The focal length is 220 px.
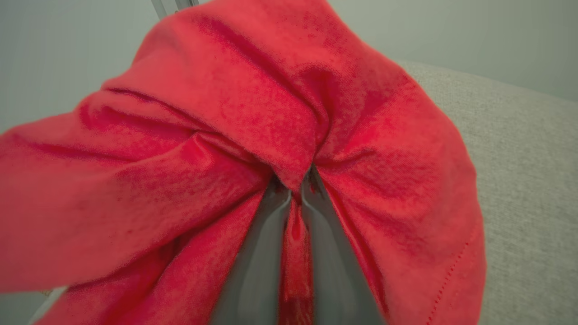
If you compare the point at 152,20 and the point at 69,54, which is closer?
the point at 69,54

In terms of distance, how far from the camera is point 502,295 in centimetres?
9.6

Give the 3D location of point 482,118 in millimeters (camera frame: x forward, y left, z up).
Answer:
(171, -154, 30)

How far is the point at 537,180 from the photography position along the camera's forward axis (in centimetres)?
13.2

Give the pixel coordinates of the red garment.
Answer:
(216, 113)

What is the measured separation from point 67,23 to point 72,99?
0.154 meters

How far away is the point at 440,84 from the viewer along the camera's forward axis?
20.4cm

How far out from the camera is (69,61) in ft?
1.453

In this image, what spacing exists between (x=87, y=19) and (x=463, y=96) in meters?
0.672

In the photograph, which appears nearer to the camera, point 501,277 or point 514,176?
point 501,277

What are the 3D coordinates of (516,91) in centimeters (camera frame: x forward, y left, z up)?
(19.3, -20.9, 5.9)

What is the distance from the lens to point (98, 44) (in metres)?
0.475

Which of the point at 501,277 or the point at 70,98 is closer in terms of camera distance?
the point at 501,277

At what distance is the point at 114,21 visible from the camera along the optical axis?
0.485 metres

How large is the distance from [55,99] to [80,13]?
7.38 inches

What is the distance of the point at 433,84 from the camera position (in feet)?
0.671

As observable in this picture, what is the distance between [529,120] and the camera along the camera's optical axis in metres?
0.167

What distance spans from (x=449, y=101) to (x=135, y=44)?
26.39 inches
